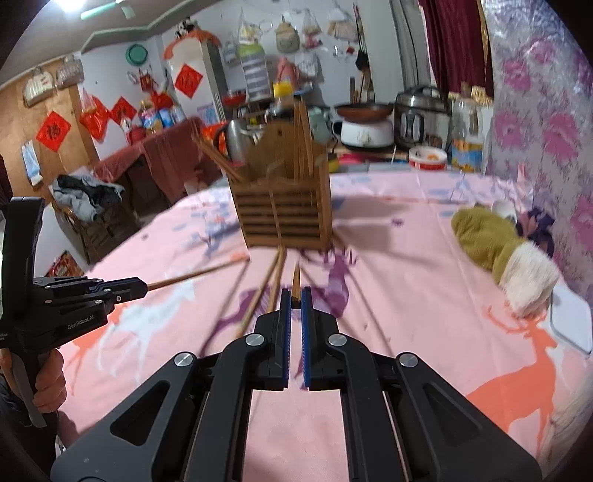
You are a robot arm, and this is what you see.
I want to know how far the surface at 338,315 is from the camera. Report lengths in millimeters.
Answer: Around 238 mm.
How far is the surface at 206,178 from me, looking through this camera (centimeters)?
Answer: Depth: 218.5 cm.
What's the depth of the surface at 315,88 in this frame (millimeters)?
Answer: The depth is 2021 mm.
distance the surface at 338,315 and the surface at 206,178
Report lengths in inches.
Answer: About 90.2 in apart.
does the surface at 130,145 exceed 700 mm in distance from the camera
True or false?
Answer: True.
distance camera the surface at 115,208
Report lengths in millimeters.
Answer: The depth is 1452 mm.
